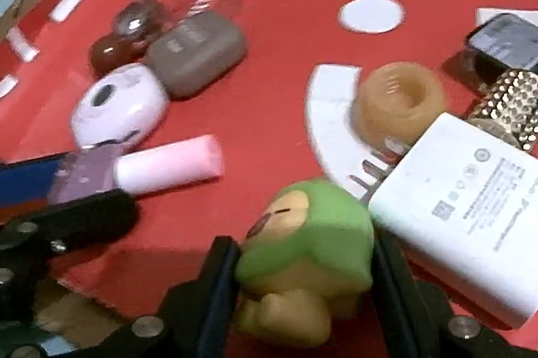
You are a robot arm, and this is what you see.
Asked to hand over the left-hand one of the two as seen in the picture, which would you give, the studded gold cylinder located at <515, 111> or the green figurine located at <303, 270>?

the green figurine

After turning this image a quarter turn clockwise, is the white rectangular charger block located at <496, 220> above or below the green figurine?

below

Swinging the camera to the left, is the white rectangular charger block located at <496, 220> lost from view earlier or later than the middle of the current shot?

earlier

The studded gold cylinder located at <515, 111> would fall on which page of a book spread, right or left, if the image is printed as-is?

right

